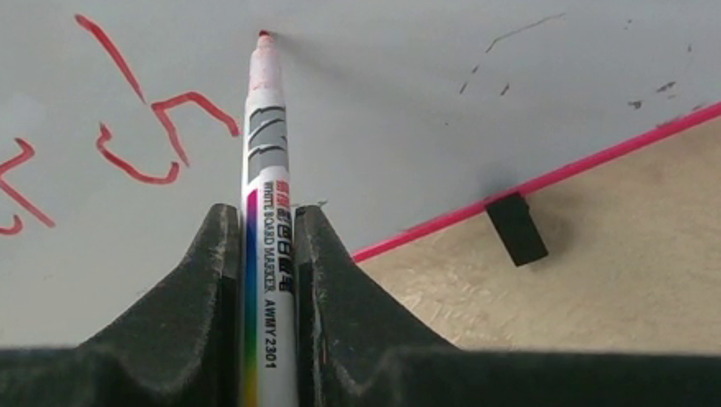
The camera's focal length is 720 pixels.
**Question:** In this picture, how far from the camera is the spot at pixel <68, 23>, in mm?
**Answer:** The spot at pixel <68, 23> sits about 183 mm away.

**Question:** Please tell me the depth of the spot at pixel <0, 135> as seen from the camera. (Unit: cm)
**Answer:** The depth is 21.1 cm.

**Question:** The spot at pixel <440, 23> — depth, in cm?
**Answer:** It's roughly 19.9 cm from the lens.

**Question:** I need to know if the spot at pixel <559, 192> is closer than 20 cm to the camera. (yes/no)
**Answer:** No

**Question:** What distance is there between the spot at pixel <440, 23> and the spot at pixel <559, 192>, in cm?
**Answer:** Best guess: 11.0 cm.

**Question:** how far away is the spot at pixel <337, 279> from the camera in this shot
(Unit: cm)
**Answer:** The spot at pixel <337, 279> sits about 11.4 cm away.

